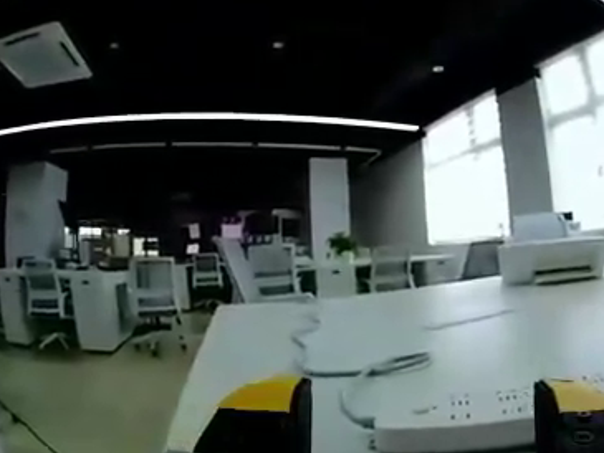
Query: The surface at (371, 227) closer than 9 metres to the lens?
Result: Yes
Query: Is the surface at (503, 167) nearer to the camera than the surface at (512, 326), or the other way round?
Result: The surface at (512, 326)
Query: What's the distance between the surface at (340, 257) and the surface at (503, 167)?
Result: About 2.11 metres
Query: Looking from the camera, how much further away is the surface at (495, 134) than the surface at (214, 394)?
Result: About 2.98 metres
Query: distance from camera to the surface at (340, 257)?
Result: About 3.99 metres
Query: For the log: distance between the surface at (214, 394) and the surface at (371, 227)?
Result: About 5.99 metres
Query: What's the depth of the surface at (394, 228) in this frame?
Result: About 5.80 metres
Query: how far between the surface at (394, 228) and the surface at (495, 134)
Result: About 2.72 metres
